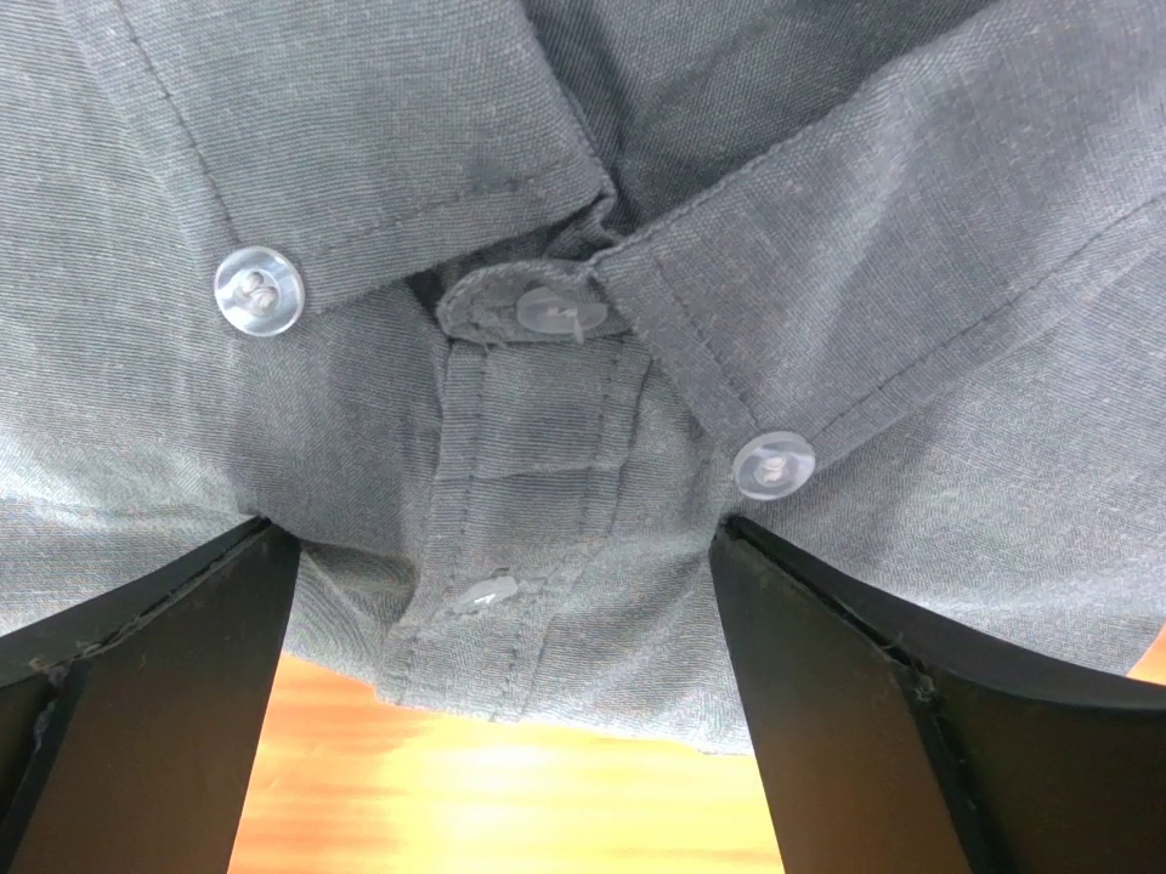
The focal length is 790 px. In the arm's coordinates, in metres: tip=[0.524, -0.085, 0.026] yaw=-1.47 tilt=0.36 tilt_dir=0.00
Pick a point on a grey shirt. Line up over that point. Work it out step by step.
Grey shirt: at (108, 363)
Going straight down, the gripper lands at: (505, 524)
Offset right in the picture ≈ -0.061 m
Offset up in the picture ≈ 0.039 m
Picture right, in the arm's axes = (cos(yaw), sin(yaw)) = (cos(-1.47), sin(-1.47)) = (0.101, -0.995)
Picture up, in the arm's axes = (-sin(yaw), cos(yaw)) = (0.995, 0.101)
Move = offset right · picture right + offset up · picture up = -0.061 · (0.101, -0.995) + 0.039 · (0.995, 0.101) = (0.033, 0.065) m
Target = tip + move = (0.524, -0.085) + (0.033, 0.065) = (0.557, -0.020) m
Distance to move = √(0.033² + 0.065²) = 0.073 m
Lined up already (within 0.02 m)? 0.073 ≥ 0.02, so no
